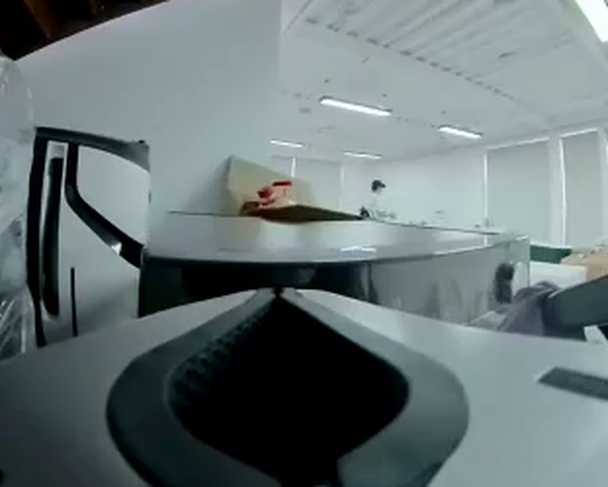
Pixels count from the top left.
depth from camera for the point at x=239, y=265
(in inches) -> Roughly 9.7in.
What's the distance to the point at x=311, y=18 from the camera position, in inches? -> 85.7in, roughly.
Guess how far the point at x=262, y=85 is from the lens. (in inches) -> 63.2in.
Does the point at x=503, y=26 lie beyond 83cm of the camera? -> Yes
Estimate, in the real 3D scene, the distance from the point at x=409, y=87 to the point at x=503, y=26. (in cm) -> Around 156.5cm.
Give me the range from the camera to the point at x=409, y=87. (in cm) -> Approximately 349.2cm.
